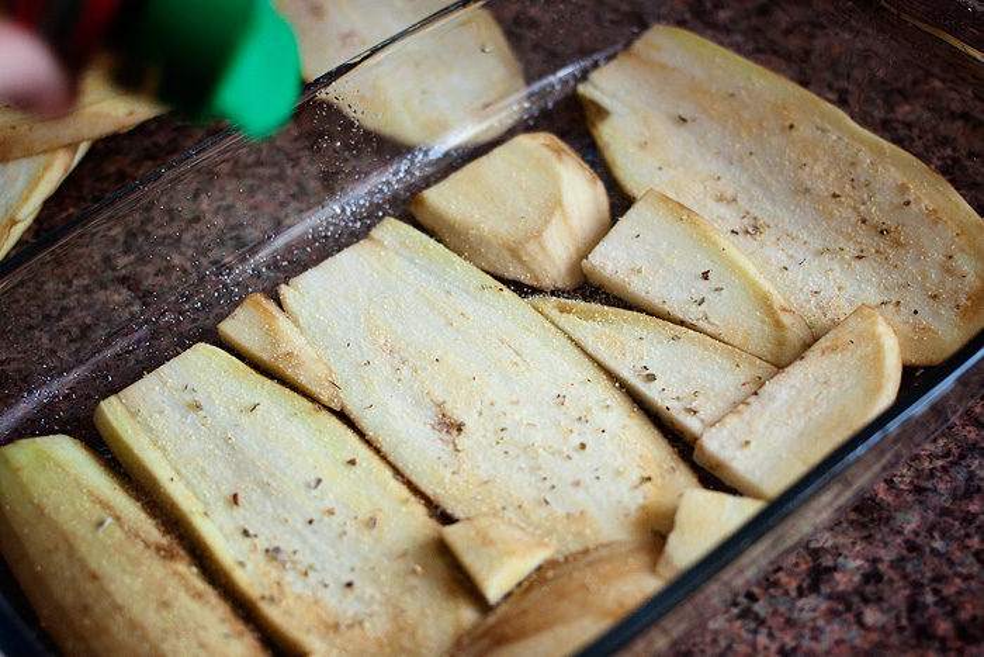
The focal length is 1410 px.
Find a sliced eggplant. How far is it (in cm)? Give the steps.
Position in the image: (482, 394)
Endpoints: (311, 270), (668, 529)
Apparent span = √((668 - 311)² + (529 - 270)²) = 441 px
True span ≈ 15.0 cm
Depth = focal length × true span / apparent span = 1410 × 15.0 / 441 = 48.0 cm
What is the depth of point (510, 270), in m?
0.517
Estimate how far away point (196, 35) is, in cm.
51.9
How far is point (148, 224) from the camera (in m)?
0.503
